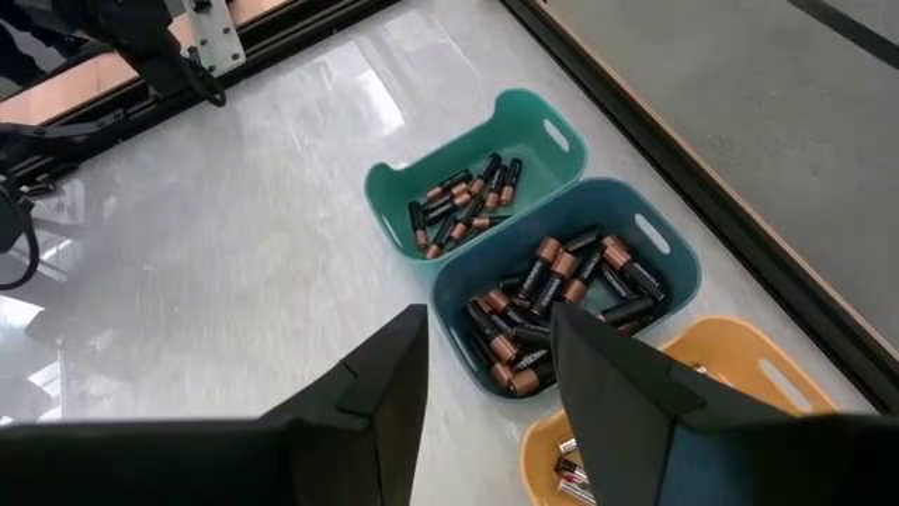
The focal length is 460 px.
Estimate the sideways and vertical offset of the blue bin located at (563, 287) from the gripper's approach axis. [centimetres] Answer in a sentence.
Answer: The in-plane displacement from the gripper axis to the blue bin located at (563, 287) amounts to 7.0 centimeters to the right and 8.1 centimeters down.
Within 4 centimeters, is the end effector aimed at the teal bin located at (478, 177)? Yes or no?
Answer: Yes
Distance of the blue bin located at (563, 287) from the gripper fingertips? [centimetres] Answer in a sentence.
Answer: It's 22.2 centimeters.
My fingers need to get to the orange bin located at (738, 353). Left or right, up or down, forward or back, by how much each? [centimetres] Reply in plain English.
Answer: 15.8 centimeters to the right, 9.4 centimeters down and 13.0 centimeters forward, relative to the hand.
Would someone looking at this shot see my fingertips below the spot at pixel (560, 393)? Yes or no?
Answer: No.
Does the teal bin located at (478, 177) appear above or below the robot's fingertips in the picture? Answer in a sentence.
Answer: In the picture, the teal bin located at (478, 177) is above the robot's fingertips.
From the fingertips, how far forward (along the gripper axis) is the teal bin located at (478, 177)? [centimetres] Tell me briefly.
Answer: 28.7 centimeters more.
